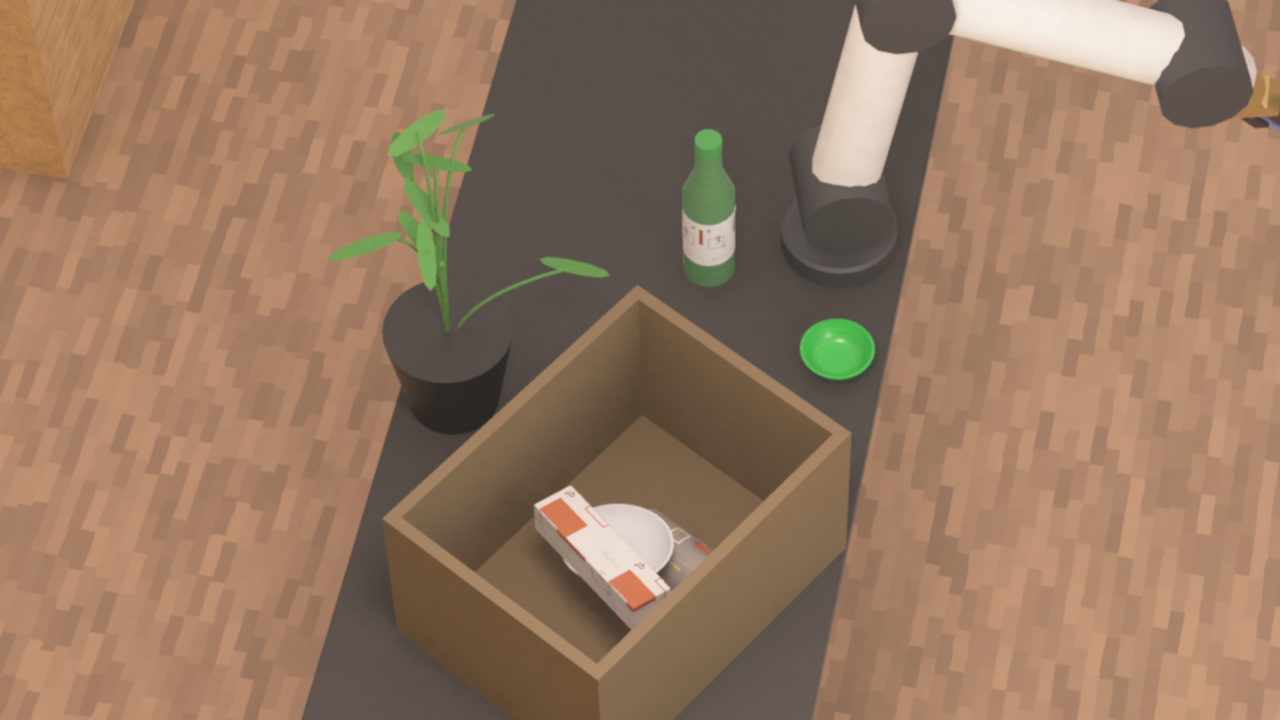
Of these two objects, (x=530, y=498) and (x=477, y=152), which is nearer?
(x=530, y=498)

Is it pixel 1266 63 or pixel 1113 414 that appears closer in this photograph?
pixel 1113 414

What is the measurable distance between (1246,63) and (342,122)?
1.693 meters

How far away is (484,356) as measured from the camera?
13.701 feet

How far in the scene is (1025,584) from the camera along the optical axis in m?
4.939

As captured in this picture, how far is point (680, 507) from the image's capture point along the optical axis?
13.805ft

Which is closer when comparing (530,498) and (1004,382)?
(530,498)

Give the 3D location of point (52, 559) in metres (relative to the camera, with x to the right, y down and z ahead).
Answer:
(-0.771, 0.262, 4.990)

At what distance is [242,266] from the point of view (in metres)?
5.269

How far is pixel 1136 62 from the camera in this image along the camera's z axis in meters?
4.101

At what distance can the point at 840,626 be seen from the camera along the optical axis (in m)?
4.907

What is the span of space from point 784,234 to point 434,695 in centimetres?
71.0

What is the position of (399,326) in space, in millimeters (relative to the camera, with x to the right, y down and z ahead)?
(-266, -37, 4202)

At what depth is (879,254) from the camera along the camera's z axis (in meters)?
4.369

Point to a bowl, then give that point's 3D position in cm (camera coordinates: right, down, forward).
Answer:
[837,349], at (22.5, -1.2, 433.0)

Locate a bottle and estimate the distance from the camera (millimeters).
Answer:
(708, 215), 4283 millimeters

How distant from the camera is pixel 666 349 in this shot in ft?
13.573

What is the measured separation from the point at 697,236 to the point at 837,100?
24.5 centimetres

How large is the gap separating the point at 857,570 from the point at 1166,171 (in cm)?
80.2
